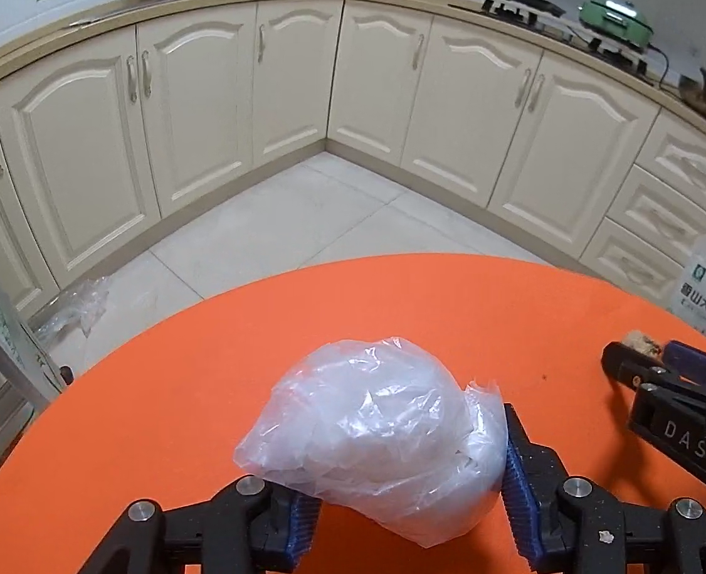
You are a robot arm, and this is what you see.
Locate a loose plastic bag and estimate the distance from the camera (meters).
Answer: x=75, y=307, 1.01 metres
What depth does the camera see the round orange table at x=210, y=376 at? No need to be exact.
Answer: Roughly 0.16 metres
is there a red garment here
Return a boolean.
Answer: False
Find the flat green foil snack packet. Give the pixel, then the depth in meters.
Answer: I'd need a view that shows the flat green foil snack packet, and this one doesn't.
